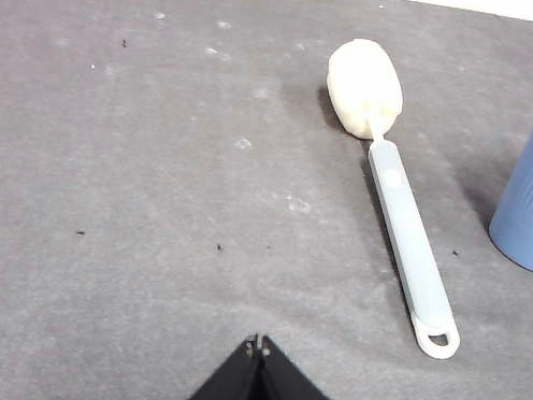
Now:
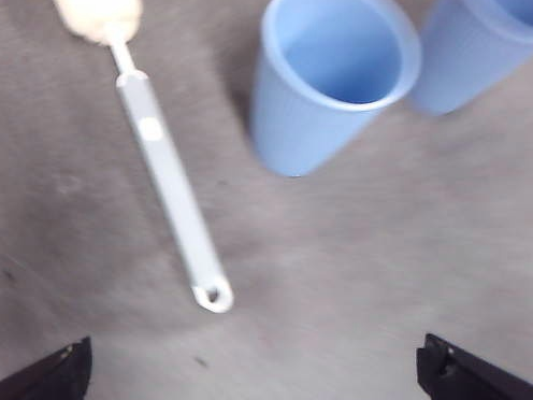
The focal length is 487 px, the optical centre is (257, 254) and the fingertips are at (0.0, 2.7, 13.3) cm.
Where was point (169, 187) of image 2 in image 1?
[404, 224]
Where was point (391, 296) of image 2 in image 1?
out of view
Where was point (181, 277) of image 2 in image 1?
[397, 312]
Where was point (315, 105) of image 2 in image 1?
out of view
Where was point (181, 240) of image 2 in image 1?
[409, 273]
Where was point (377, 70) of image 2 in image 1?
out of view
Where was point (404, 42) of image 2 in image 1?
out of view
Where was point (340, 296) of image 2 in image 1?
out of view
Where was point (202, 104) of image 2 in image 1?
[439, 193]
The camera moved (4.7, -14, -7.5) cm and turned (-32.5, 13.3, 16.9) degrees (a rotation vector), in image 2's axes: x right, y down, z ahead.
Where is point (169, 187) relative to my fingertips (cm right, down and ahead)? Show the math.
In image 1: (404, 224)
Lens distortion: small
With the camera's turn undone = (404, 224) rotated by (32.5, -13.3, -16.9) degrees = (241, -125)
Shift in y = -125 - 187 = -312 px
Pixels from centre = -125 - 254 = -379 px
Depth = (focal length * move down - pixels from centre * move ahead) / shift = (487 * (-14) - (-379) * (-7.5)) / (-312) = (-6818 - 2842.5) / (-312) = -9660.5 / (-312) = 31.0 cm
Right of the camera = (x - centre x) * depth / focal length = (169 - 257) * 31.0 / 487 = -5.6 cm
Down from the camera = (y - centre y) * depth / focal length = (187 - 254) * 31.0 / 487 = -4.3 cm
From the fingertips = (right, down, depth) - fingertips = (-5.6, -4.3, 31.0) - (0.0, 2.7, 13.3) = (-5.6, -7.0, 17.7) cm
Between the fingers? no
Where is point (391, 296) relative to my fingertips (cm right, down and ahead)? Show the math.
In image 1: out of view, so can't triangulate
Depth ≈ 33.5 cm
Right of the camera = (x - centre x) * depth / focal length = (391 - 257) * 33.5 / 487 = 9.2 cm
Down from the camera = (y - centre y) * depth / focal length = (296 - 254) * 33.5 / 487 = 2.9 cm
From the fingertips = (right, down, depth) - fingertips = (9.2, 2.9, 33.5) - (0.0, 2.7, 13.3) = (9.2, 0.2, 20.2) cm
Between the fingers? no
